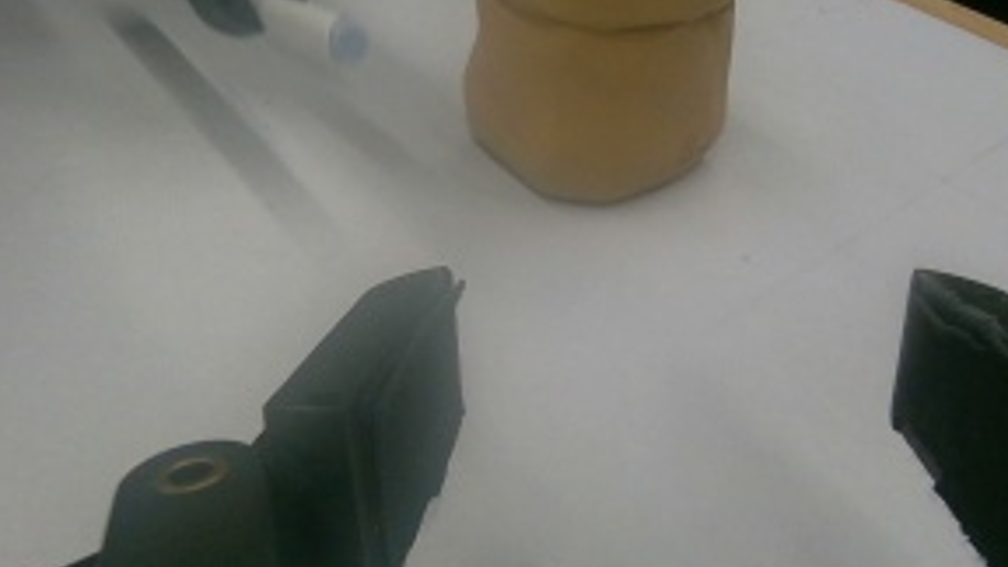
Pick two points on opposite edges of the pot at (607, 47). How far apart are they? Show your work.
Physical size: about 7.4 cm
Opposite edges: (477, 33), (728, 49)
Size in pixels = sqrt((728 - 477)^2 + (49 - 33)^2) = 252 px
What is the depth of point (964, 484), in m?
0.09
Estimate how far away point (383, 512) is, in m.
0.07
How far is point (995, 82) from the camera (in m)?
0.36
